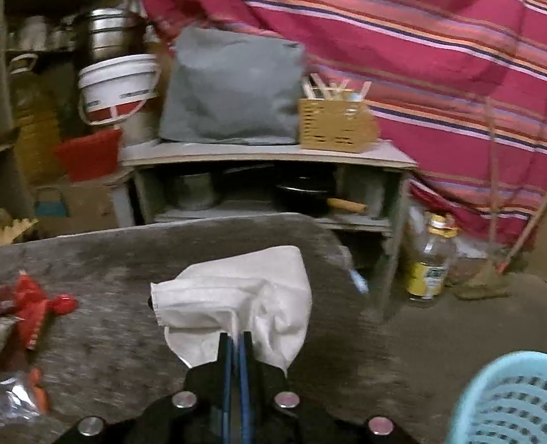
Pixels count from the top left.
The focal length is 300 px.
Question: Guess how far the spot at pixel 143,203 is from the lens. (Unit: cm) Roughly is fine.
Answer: 84 cm

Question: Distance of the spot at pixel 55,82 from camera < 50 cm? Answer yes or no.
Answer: no

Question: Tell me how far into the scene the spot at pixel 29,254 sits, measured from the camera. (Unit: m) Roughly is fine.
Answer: 0.39 m

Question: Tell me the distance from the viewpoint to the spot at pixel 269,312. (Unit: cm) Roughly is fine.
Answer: 14 cm

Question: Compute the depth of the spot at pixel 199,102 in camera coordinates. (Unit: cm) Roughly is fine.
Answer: 84 cm

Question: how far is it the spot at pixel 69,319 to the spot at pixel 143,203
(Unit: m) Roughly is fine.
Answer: 0.61 m

